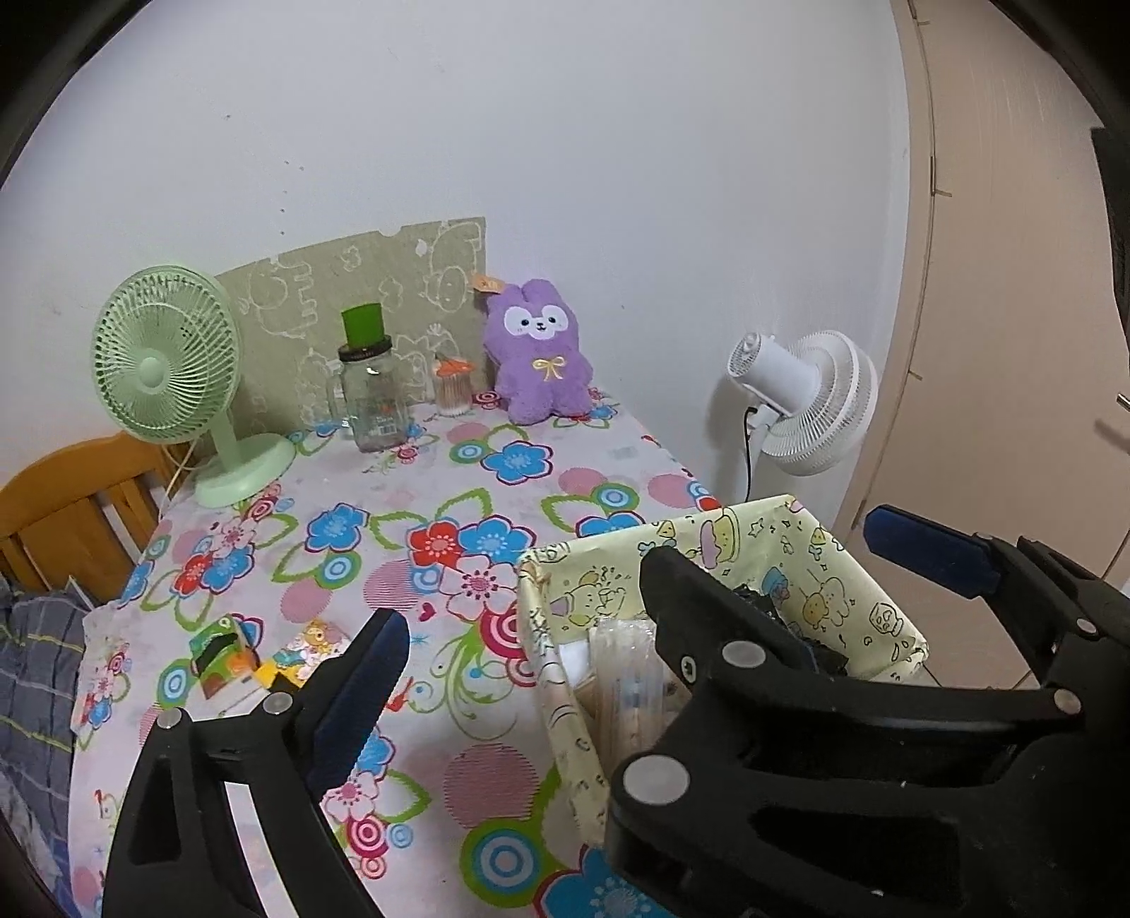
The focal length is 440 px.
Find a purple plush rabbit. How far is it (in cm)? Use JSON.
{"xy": [531, 339], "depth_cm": 55.2}
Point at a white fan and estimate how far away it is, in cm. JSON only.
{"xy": [813, 390], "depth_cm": 65.8}
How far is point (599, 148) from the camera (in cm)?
51.3
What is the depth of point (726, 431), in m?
0.914
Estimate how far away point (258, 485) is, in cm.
46.0
